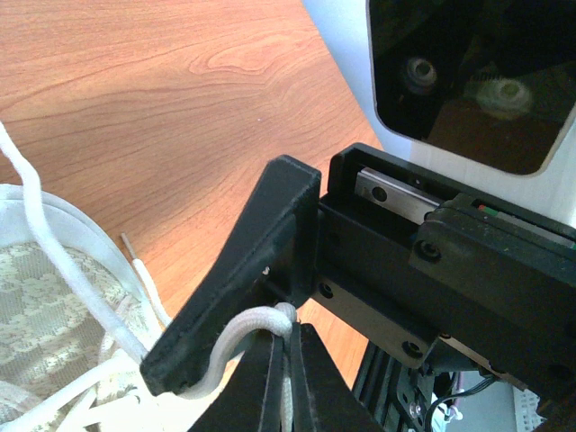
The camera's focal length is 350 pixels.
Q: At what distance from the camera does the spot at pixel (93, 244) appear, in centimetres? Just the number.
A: 15.0
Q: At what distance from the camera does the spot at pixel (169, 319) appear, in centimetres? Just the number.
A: 21.4
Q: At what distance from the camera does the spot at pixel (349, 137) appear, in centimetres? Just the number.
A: 50.3
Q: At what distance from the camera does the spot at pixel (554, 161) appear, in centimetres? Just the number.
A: 8.4
